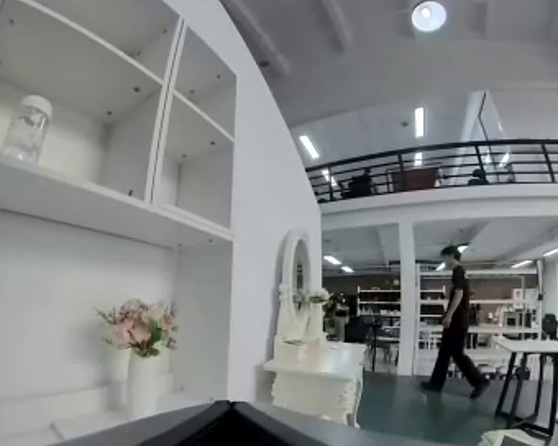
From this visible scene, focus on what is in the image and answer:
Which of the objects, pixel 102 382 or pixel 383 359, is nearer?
pixel 102 382

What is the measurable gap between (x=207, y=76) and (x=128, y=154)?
1.640ft

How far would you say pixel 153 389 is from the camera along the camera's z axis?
423 millimetres

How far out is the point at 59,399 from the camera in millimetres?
323

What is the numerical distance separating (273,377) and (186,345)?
0.862 m

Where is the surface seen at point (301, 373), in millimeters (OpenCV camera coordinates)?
(130, 693, 1035)

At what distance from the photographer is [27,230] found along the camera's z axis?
377 millimetres

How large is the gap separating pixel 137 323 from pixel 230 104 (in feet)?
2.436

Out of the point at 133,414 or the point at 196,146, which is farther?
the point at 196,146

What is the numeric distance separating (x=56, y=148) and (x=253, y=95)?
1.276 metres

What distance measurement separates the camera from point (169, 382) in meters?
0.616

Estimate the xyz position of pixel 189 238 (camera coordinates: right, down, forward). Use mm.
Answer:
(-241, 36, 647)

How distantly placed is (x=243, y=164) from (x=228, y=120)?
460 millimetres

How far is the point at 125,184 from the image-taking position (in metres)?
0.485

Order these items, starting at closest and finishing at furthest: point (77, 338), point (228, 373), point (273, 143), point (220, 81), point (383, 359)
point (77, 338)
point (228, 373)
point (220, 81)
point (273, 143)
point (383, 359)

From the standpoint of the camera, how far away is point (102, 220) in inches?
18.56

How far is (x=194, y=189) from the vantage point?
0.785 metres

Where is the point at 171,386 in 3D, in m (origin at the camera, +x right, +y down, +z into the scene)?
(-0.329, 0.511, 0.617)

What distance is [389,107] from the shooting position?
514.5cm

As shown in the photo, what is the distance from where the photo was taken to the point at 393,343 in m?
4.218

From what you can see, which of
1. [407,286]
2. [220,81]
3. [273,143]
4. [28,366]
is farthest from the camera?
[407,286]

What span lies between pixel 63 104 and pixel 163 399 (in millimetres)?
870
